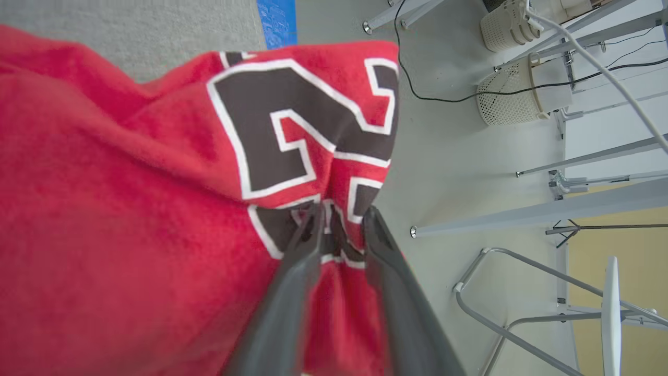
sensor-to-point <533, 212> distance	534 millimeters
sensor-to-point <313, 19> distance	748 millimeters
sensor-to-point <510, 85> distance	1183 millimeters
